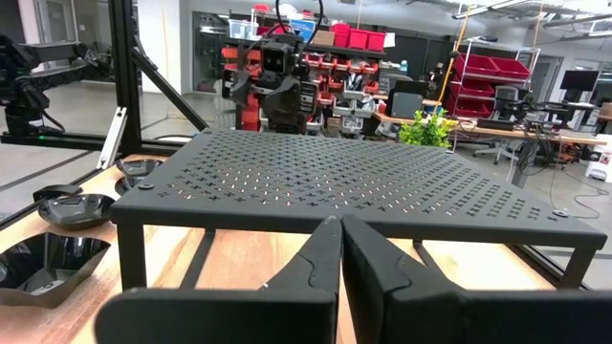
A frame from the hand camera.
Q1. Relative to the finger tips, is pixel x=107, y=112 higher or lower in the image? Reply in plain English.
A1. Pixel x=107, y=112 is higher in the image.

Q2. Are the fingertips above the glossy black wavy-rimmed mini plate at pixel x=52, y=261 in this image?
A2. Yes.

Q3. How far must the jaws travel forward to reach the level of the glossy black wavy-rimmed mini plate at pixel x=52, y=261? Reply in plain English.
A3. Only counting the approach direction, the glossy black wavy-rimmed mini plate at pixel x=52, y=261 is forward of the fingertip plane by 18.1 centimeters.

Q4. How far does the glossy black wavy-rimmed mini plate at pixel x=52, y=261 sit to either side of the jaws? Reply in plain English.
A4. The side offset from the fingertips to the glossy black wavy-rimmed mini plate at pixel x=52, y=261 works out to 28.8 centimeters left.

